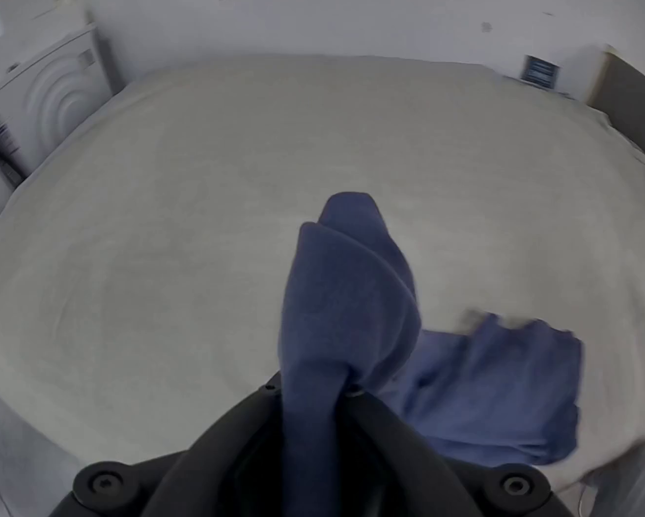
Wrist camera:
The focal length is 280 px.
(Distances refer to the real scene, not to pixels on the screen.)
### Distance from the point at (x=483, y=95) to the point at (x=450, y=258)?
61.6 cm

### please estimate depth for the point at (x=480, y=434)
19.1 cm

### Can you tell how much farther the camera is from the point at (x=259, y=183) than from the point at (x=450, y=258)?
7.2 cm

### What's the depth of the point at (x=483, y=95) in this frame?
61.7 cm

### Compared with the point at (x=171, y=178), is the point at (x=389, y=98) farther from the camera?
yes

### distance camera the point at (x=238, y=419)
7.5 cm

